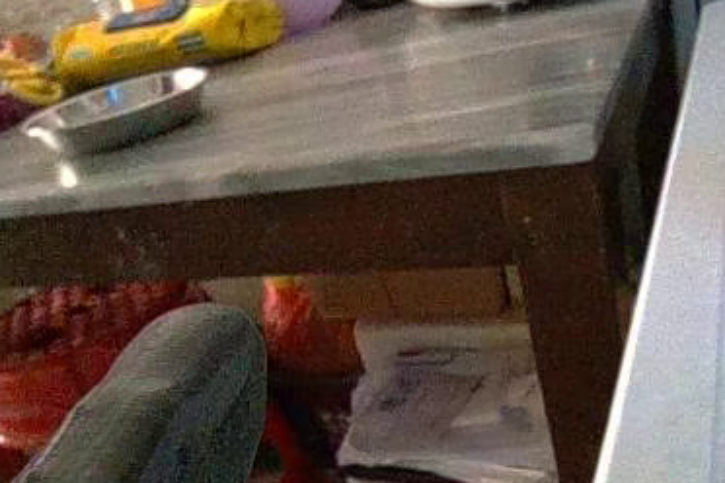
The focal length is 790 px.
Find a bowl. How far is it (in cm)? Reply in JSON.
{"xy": [108, 131], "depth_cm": 60.6}
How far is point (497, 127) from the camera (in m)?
0.461
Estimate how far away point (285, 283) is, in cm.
119.2
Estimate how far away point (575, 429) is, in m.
0.564
